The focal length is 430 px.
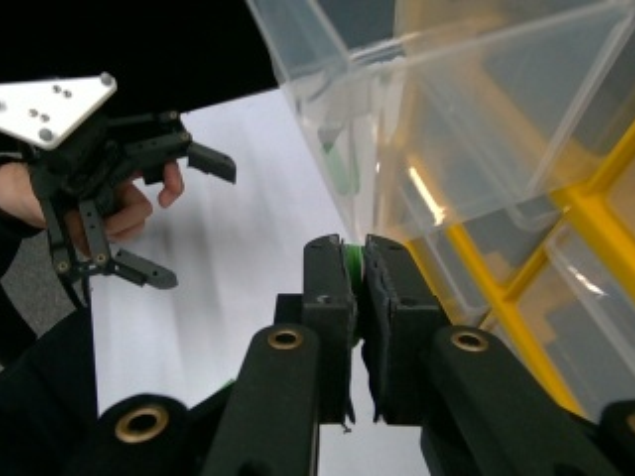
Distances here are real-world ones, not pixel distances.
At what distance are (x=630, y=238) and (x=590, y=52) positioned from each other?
8.1cm

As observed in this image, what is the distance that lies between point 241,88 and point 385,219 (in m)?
1.184

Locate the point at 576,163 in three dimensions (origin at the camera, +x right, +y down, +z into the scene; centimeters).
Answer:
(8.9, -2.6, 14.9)

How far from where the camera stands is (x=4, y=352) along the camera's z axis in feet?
1.745

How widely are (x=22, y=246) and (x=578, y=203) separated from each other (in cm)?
136.1

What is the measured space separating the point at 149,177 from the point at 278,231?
0.131 meters

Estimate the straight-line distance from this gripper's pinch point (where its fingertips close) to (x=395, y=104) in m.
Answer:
0.041

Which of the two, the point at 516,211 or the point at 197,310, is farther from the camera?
the point at 197,310

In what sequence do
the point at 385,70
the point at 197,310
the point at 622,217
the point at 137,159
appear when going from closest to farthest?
the point at 385,70
the point at 622,217
the point at 137,159
the point at 197,310

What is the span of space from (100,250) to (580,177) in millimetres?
261

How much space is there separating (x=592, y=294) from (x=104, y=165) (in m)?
0.289

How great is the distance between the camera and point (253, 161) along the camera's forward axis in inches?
18.35

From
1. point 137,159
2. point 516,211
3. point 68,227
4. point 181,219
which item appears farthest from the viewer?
point 181,219

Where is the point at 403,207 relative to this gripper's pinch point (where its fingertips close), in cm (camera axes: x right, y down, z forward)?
(2.2, -1.7, 3.0)

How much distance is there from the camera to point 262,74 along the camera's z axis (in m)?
1.211

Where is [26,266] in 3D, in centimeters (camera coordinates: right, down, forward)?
(-78.1, 7.7, 113.8)

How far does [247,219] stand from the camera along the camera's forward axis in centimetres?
42.9

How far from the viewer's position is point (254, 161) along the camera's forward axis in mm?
466

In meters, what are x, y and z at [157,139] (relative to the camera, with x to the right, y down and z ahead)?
(-0.117, -0.072, 0.314)

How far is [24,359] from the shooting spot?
0.447 metres

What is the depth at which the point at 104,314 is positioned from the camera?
0.381m

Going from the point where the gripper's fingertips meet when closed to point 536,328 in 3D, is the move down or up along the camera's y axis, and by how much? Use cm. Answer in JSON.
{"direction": "down", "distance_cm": 4.0}

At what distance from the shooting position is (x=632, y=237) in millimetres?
153

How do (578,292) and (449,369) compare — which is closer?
(449,369)

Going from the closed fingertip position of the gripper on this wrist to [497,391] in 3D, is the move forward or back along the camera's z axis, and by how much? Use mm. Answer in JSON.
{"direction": "back", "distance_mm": 55}

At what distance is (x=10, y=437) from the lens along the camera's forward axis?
0.374 meters

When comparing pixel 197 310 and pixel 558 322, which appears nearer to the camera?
pixel 558 322
